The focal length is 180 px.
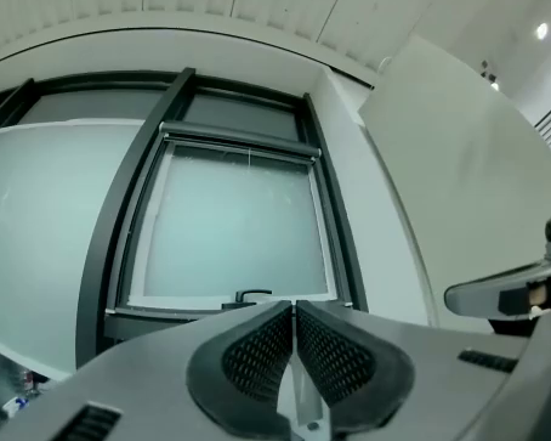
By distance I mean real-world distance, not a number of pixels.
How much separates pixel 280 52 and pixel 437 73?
1081 millimetres

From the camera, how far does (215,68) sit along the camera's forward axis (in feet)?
3.480

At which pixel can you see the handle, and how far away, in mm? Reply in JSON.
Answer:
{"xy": [239, 294], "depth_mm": 607}

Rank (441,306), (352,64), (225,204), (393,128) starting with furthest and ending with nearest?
(352,64) > (225,204) > (393,128) > (441,306)

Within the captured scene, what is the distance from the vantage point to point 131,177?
586 millimetres

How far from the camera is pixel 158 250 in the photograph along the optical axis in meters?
0.619

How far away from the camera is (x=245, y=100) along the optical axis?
1252mm

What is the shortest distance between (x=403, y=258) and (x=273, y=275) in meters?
0.466

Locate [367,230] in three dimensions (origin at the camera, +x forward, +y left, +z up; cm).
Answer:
(65.2, -35.1, -3.9)

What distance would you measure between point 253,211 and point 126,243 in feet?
1.630

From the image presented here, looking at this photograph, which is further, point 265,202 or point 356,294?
point 265,202

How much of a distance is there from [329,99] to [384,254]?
97.2cm

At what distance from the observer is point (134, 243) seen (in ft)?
1.868

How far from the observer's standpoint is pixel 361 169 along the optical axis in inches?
27.50

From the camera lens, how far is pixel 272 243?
0.760m

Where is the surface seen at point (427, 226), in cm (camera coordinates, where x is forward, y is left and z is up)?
(40.5, -41.3, -1.9)

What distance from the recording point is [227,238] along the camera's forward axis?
0.716 m

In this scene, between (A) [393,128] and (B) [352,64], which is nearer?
(A) [393,128]
